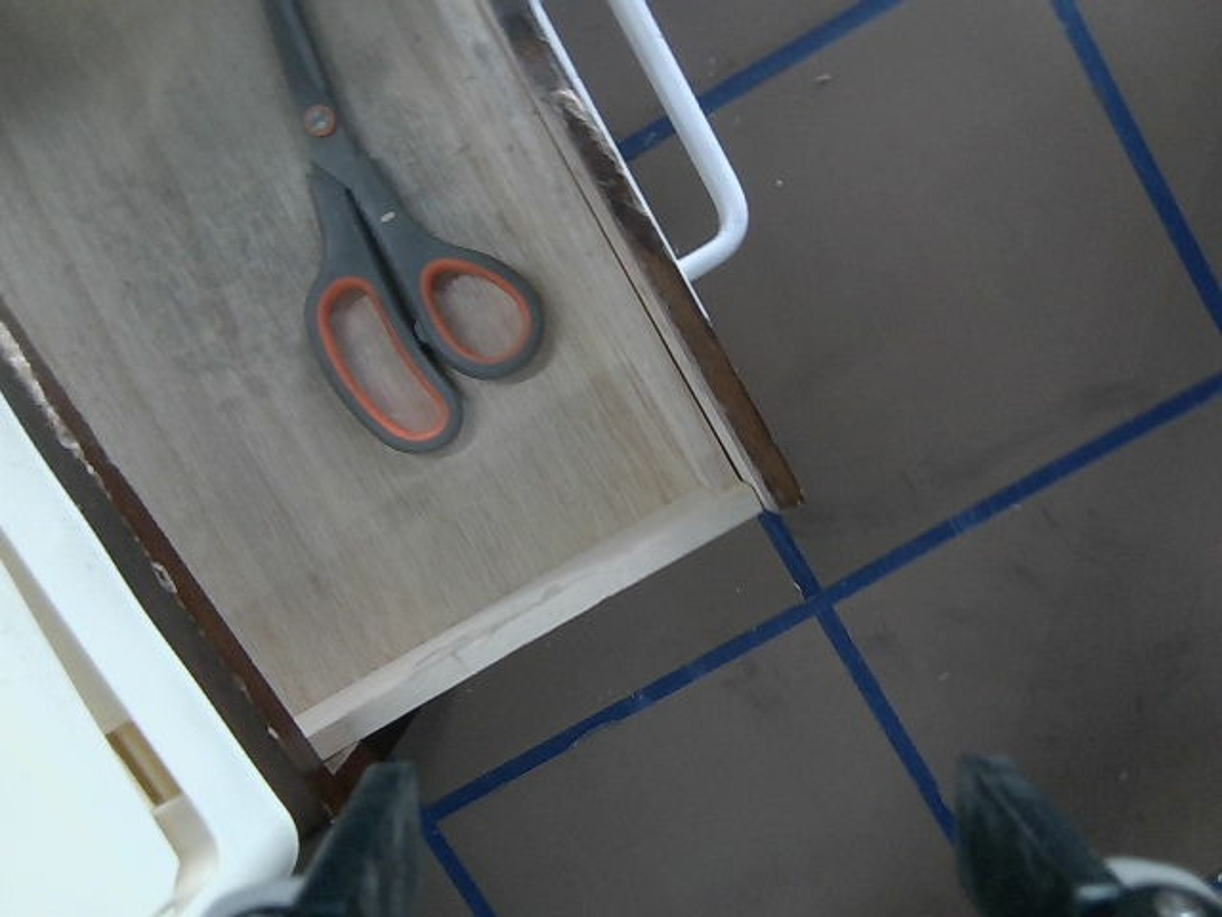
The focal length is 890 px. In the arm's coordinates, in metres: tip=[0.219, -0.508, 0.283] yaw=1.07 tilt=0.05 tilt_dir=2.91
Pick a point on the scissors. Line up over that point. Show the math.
Scissors: pixel (434, 297)
Where the gripper would land: (651, 544)
Gap right in the image ≈ -0.077 m
Gap up in the image ≈ 0.109 m
Image right, in the arm's axes = (cos(yaw), sin(yaw)) = (cos(1.07), sin(1.07)) = (0.480, 0.877)
Image up, in the arm's axes = (-sin(yaw), cos(yaw)) = (-0.877, 0.480)
Move = gap right × image right + gap up × image up = -0.077 × (0.480, 0.877) + 0.109 × (-0.877, 0.480) = (-0.133, -0.015) m
Goal = tip + move = (0.219, -0.508) + (-0.133, -0.015) = (0.086, -0.523) m
Length of the move = √((-0.133)² + (-0.015)²) = 0.134 m
Lined up to begin with (within 0.02 m)? 0.134 ≥ 0.02, so no
